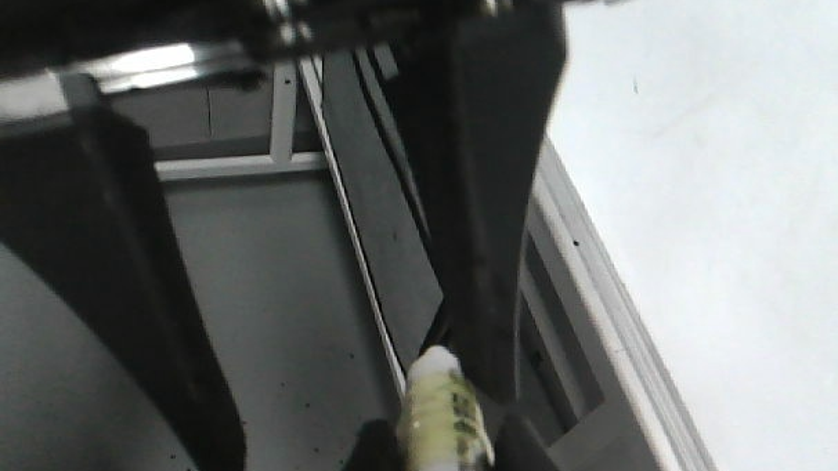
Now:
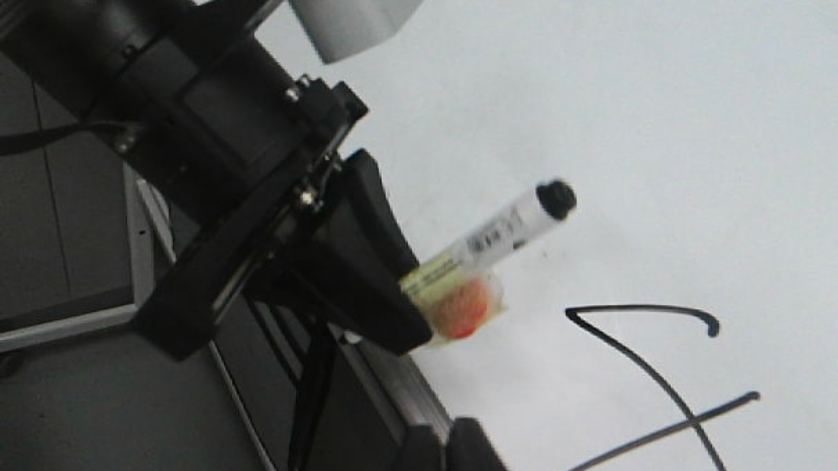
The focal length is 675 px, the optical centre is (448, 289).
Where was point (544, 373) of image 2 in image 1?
[837, 382]
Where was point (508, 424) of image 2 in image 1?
[769, 437]
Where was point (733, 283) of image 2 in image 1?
out of view
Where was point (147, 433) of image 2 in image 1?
[268, 287]
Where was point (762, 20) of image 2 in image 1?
out of view
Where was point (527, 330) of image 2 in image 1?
[820, 318]
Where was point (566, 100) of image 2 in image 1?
out of view
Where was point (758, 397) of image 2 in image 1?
out of view
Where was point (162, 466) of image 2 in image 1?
[278, 322]
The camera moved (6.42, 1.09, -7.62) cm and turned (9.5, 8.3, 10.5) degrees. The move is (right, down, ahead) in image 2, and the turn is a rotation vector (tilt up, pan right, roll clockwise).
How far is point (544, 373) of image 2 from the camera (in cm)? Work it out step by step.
Match in image 1: (837, 382)
Lens distortion: small
With the camera's turn undone = (837, 382) rotated by (-9.5, -8.3, -10.5) degrees = (744, 426)
Parallax in x = 744 - 544 = 200 px
Pixels from centre = 744 - 448 = 296 px
Depth = (focal length × move right - pixels from centre × move ahead) / parallax = (675 × 6.42 - 296 × (-7.62)) / 200 = (4333.5 - (-2255.52)) / 200 = 6589.02 / 200 = 32.9 cm
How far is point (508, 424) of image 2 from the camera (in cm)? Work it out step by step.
Match in image 1: (769, 437)
Lens distortion: small
With the camera's turn undone = (769, 437) rotated by (-9.5, -8.3, -10.5) degrees = (698, 494)
Parallax in x = 698 - 508 = 190 px
Pixels from centre = 698 - 448 = 250 px
Depth = (focal length × move right - pixels from centre × move ahead) / parallax = (675 × 6.42 - 250 × (-7.62)) / 190 = (4333.5 - (-1905)) / 190 = 6238.5 / 190 = 32.8 cm
